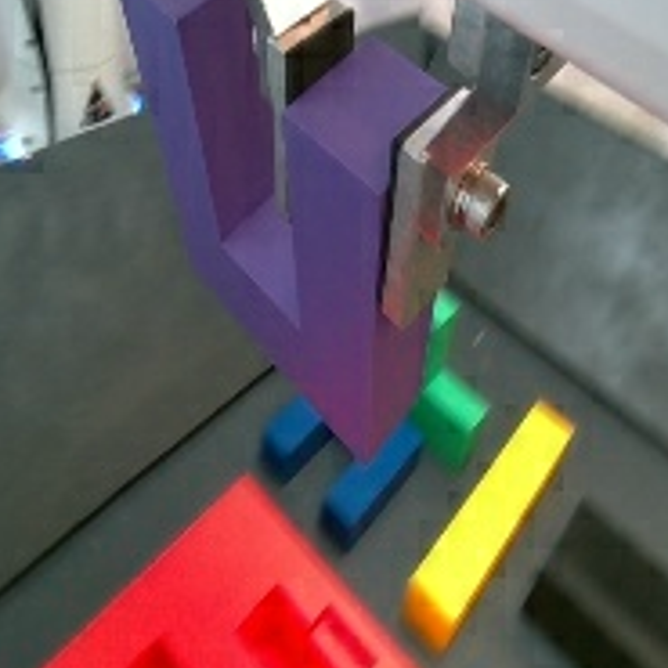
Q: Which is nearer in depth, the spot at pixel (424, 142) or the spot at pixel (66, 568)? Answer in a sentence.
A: Weighing the spot at pixel (424, 142) against the spot at pixel (66, 568) for camera distance, the nearer is the spot at pixel (424, 142).
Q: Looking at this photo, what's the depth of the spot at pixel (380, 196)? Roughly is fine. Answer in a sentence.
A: Measured from the camera, the spot at pixel (380, 196) is 119 mm away.
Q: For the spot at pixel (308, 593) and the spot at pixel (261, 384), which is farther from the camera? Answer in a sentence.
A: Comparing the spot at pixel (261, 384) and the spot at pixel (308, 593), the more distant object is the spot at pixel (261, 384).
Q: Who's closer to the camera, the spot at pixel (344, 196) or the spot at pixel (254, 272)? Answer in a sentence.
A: In the comparison between the spot at pixel (344, 196) and the spot at pixel (254, 272), the closer to the camera is the spot at pixel (344, 196).
